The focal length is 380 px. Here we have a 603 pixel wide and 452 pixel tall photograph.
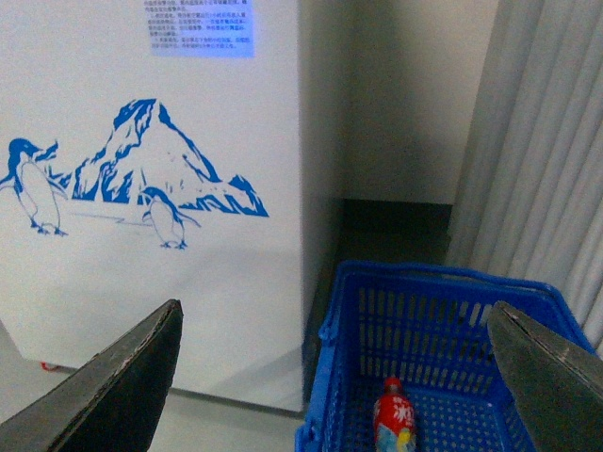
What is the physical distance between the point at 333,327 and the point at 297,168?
21.0 centimetres

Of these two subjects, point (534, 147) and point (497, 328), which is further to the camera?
point (534, 147)

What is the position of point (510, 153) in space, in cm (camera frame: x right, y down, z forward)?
(38.2, -14.2, 68.3)

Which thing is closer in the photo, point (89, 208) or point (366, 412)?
point (89, 208)

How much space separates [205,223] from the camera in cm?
40.9

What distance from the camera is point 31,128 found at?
1.270ft

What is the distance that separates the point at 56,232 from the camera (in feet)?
1.495

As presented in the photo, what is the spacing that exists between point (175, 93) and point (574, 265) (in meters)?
0.543

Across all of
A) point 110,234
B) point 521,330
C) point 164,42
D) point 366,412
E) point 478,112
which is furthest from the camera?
point 478,112

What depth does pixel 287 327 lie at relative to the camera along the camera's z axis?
0.480 m

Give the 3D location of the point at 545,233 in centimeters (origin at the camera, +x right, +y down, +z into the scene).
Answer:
(36.3, 0.4, 55.2)

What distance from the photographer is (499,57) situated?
31.39 inches

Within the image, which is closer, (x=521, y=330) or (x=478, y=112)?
(x=521, y=330)

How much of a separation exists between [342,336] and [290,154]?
28.7 cm

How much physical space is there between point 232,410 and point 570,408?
66.2 centimetres

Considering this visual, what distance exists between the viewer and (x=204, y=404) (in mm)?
652

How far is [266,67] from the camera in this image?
1.046 ft

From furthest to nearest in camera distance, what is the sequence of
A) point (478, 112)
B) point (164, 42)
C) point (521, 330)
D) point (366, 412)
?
point (478, 112) > point (366, 412) > point (164, 42) > point (521, 330)

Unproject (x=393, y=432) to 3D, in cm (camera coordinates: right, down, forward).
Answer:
(13.7, 30.2, 55.6)

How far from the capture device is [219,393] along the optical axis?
58.2 centimetres

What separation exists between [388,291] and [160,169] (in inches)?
14.52

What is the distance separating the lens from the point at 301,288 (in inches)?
17.31

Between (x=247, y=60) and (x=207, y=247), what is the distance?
0.205 m
